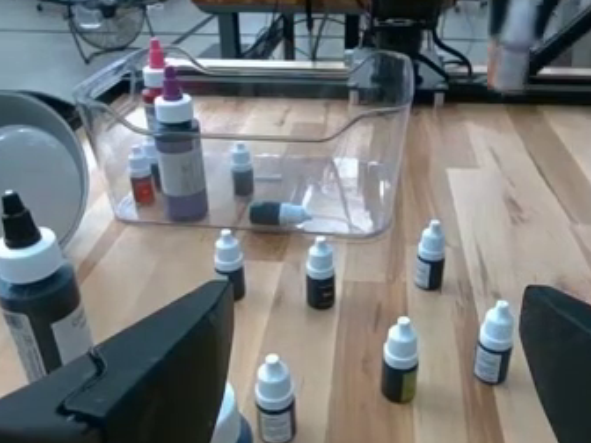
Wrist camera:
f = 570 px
Q: How far back from the lens is point <445, 199> in mm? Tell me briefly.
A: About 494mm.
Q: Guess how far point <539, 215> is from the lens. In mm, please. Answer in a sentence.
A: Point <539, 215> sits about 467mm away.
Q: What is the distance between the camera and point <544, 60> in mm? Tell me briefly.
A: About 693mm from the camera.
Q: Estimate depth: point <419, 301>. In mm, please. Tell me briefly.
A: Estimated at 366mm.
Q: What distance is point <157, 431> from the camera at in mm? Tell me briefly.
A: Around 74mm.
Q: does the camera sit more than 130mm from point <173, 334>
A: no
